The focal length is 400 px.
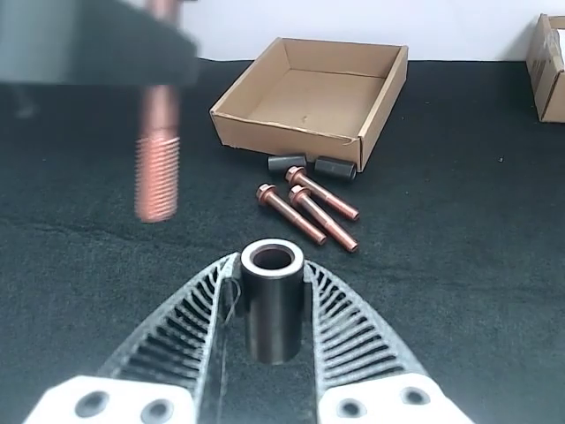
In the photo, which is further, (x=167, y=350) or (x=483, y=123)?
(x=483, y=123)

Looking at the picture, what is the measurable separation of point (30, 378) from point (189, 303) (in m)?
0.267

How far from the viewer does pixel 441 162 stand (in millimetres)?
381

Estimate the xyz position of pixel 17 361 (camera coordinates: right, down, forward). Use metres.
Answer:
(-0.202, 0.120, 0.307)

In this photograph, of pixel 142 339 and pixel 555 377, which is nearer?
pixel 142 339

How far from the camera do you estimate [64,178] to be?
44.0 centimetres

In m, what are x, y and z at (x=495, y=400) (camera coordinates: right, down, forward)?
(0.125, 0.113, 0.233)

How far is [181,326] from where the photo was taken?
0.098 m

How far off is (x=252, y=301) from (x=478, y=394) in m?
0.188

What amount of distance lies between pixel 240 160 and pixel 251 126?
4.9 centimetres

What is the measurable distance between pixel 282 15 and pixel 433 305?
0.376 meters

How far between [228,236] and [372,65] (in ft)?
0.859

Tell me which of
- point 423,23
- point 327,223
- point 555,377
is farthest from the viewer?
point 423,23

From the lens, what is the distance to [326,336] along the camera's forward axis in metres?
0.098

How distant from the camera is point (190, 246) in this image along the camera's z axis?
0.355 m

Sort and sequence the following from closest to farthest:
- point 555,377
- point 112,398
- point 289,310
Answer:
1. point 112,398
2. point 289,310
3. point 555,377

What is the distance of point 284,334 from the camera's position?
127 millimetres

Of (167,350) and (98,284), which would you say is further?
(98,284)

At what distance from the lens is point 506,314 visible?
26.8 centimetres

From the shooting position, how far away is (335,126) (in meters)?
0.416

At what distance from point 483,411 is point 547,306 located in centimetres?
8.7

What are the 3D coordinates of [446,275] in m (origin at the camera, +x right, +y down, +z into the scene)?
(0.123, 0.052, 0.297)

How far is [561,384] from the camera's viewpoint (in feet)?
0.760
